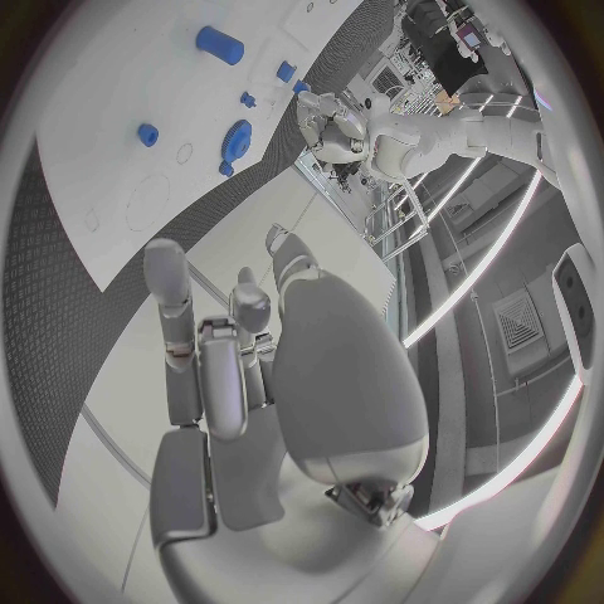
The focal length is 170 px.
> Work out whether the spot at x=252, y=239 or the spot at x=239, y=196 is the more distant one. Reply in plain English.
The spot at x=252, y=239, I'd say.
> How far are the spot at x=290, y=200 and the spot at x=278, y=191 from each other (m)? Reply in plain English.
Roughly 0.104m in a straight line.
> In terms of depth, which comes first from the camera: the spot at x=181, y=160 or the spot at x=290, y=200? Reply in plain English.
The spot at x=181, y=160 is closest.
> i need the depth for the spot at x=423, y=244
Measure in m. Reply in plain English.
It's roughly 2.748m from the lens.
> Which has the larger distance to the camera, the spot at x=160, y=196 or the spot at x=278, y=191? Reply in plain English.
The spot at x=278, y=191 is further away.
